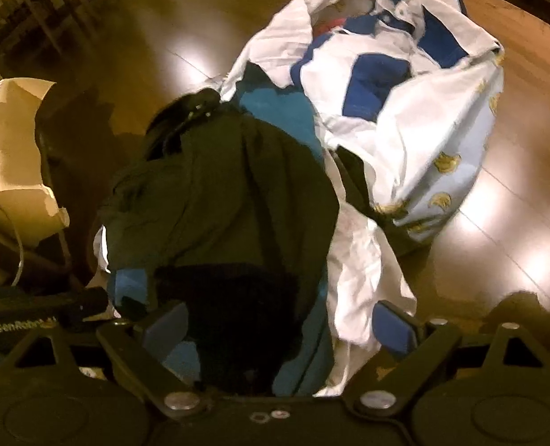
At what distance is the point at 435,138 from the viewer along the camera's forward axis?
0.421 meters

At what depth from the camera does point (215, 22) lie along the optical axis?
1410 millimetres

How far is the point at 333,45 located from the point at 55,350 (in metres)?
0.591

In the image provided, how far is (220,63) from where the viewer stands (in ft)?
3.960

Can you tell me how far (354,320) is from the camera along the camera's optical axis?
30.3cm

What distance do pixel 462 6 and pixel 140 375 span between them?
667 mm

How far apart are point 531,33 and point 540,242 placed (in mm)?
964

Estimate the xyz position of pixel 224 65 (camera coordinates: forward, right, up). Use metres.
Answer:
(1.193, -0.201, 0.619)

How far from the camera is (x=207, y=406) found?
54mm

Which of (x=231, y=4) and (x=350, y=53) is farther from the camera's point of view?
(x=231, y=4)

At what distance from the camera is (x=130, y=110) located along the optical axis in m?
1.209

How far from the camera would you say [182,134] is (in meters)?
0.336

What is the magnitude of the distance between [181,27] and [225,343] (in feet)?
5.660

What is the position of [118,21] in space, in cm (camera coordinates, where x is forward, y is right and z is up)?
(183.0, -111.6, 142.3)

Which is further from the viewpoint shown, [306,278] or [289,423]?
[306,278]

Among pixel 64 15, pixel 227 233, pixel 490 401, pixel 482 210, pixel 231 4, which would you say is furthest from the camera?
pixel 64 15

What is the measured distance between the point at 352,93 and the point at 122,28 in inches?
78.53

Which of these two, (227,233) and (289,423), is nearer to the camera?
(289,423)

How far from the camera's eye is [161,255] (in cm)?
27.9

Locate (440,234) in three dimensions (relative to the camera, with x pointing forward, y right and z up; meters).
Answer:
(0.612, 0.334, -0.024)

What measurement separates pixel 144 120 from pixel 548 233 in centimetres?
131.7

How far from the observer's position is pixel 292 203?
294 mm

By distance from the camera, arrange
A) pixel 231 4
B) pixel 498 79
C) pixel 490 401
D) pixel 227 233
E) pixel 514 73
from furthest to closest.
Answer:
pixel 231 4 → pixel 514 73 → pixel 498 79 → pixel 227 233 → pixel 490 401
